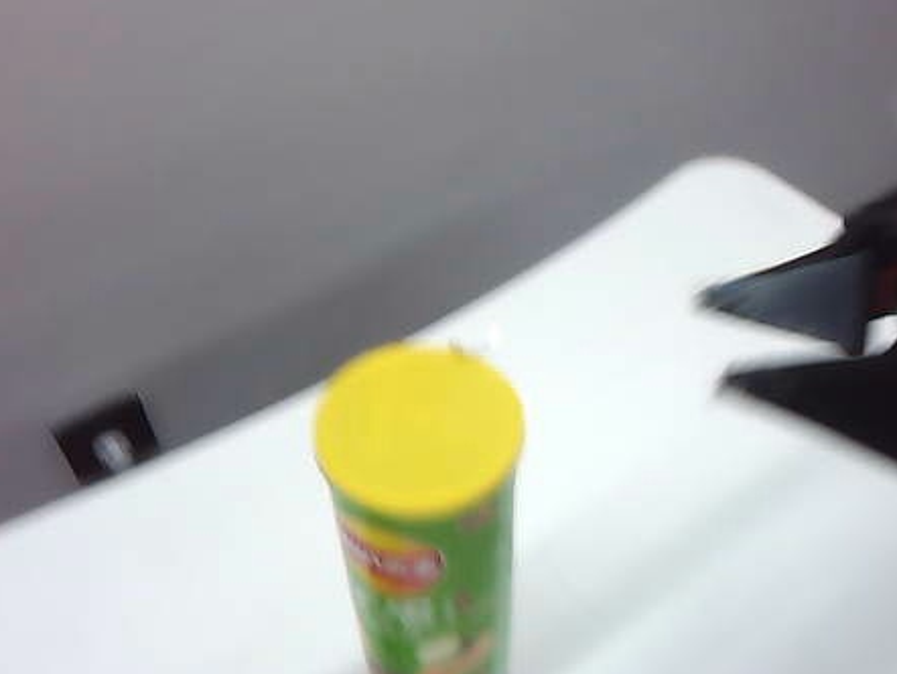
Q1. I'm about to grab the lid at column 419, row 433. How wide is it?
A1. 2.8 inches

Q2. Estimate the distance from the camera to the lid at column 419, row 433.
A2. 12.3 inches

